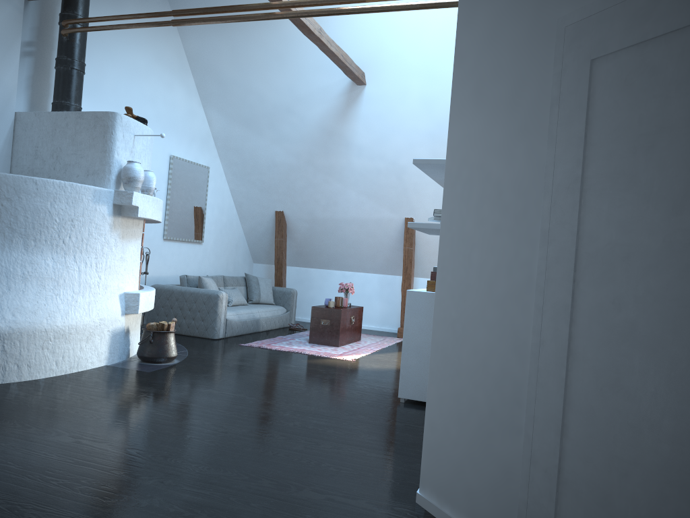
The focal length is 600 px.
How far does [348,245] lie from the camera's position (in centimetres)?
994

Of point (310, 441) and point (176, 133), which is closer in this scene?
point (310, 441)

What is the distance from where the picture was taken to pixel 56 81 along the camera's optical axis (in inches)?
240

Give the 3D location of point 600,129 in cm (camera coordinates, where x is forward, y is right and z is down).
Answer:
(201, 86, -43)

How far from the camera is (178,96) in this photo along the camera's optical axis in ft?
27.9

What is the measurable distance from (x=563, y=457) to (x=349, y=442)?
6.07 feet

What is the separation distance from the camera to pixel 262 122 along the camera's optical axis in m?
8.91

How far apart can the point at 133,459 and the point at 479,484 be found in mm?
1771

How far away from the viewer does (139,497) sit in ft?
8.65

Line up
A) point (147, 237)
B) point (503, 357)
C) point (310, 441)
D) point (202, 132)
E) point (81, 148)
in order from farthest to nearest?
point (202, 132) > point (147, 237) > point (81, 148) > point (310, 441) > point (503, 357)

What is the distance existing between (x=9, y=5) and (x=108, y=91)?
5.33ft

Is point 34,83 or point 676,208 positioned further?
point 34,83

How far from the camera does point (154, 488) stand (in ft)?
9.01

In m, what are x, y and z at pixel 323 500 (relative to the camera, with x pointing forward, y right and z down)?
(2.77, -0.10, 1.12)

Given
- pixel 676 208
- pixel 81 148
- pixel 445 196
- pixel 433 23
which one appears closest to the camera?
pixel 676 208

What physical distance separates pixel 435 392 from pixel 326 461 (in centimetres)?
91

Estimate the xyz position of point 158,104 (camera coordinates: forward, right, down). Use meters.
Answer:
(8.12, -2.53, -2.09)

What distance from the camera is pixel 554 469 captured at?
6.79 ft

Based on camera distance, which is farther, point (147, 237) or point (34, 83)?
point (147, 237)

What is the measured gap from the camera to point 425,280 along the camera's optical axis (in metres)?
9.86

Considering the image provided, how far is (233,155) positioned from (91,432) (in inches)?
259

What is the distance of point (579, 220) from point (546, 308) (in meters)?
0.34

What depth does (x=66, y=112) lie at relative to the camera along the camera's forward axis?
5622 mm
